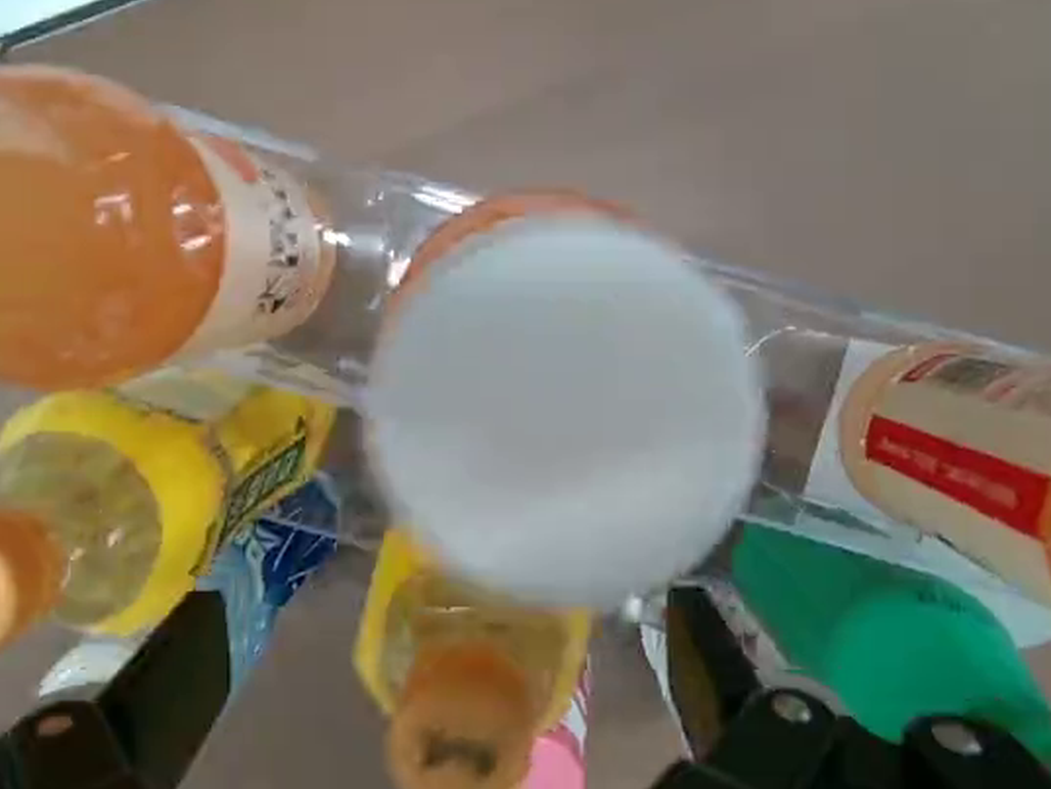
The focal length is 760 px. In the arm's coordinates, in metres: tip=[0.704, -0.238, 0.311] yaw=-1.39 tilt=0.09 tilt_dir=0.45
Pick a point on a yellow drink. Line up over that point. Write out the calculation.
Yellow drink: pixel (456, 668)
Where the gripper would land: (495, 402)
Offset right in the image ≈ 0.000 m
Offset up in the image ≈ -0.021 m
Image right, in the arm's axes = (cos(yaw), sin(yaw)) = (cos(-1.39), sin(-1.39)) = (0.180, -0.984)
Image up, in the arm's axes = (-sin(yaw), cos(yaw)) = (0.984, 0.180)
Move = offset right · image right + offset up · image up = 0.000 · (0.180, -0.984) + (-0.021) · (0.984, 0.180) = (-0.021, -0.004) m
Target = tip + move = (0.704, -0.238) + (-0.021, -0.004) = (0.683, -0.242) m
Distance to move = √((-0.021)² + (-0.004)²) = 0.021 m
Lined up already (within 0.02 m)? 0.021 ≥ 0.02, so no
